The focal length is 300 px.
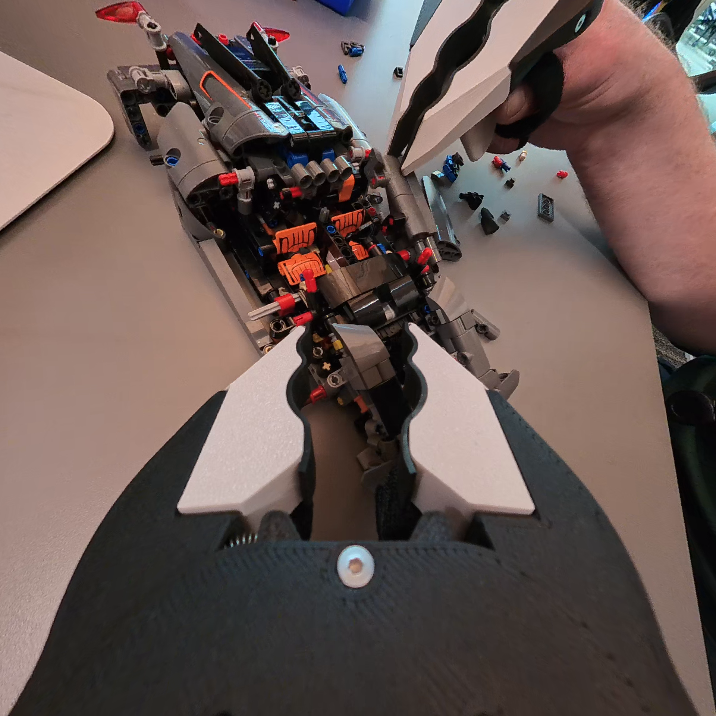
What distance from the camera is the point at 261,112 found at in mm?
138

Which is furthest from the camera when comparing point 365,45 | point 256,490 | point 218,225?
point 365,45

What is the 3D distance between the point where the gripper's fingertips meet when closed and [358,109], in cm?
23.5

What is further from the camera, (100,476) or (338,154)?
(338,154)

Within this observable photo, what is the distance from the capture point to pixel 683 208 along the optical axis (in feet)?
0.805

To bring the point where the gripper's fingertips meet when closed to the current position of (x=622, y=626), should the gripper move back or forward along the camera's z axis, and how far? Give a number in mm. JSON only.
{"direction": "back", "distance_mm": 106}

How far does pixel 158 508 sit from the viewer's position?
0.061 metres

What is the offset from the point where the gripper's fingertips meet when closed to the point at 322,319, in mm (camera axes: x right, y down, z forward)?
(-17, -3, -10)

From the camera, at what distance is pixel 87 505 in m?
0.120

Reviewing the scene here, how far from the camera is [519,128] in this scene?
7.83 inches

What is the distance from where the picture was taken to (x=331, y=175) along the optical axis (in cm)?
14.7

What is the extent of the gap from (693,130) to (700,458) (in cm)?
25.6

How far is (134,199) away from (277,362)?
15.2 centimetres

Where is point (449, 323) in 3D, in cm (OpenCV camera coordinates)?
(4.5, -1.7, 14.8)

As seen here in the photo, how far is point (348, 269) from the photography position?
141 mm

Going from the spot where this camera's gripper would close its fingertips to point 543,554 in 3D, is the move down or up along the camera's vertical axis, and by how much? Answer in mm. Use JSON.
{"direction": "down", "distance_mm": 51}

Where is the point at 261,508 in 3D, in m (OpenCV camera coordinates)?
(-0.021, 0.032, 0.064)

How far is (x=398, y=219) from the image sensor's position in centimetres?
16.3

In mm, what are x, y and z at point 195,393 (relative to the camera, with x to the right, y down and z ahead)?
(-79, 17, 146)

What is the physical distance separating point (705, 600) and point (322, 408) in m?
0.360

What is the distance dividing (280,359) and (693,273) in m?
0.369

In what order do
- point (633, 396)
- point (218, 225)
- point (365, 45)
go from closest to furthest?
point (218, 225) → point (633, 396) → point (365, 45)

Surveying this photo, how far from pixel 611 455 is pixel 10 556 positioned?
320 mm

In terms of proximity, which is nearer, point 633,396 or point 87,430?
point 87,430

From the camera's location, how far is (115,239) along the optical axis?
0.161m

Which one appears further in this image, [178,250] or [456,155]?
[456,155]

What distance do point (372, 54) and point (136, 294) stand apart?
1.115 ft
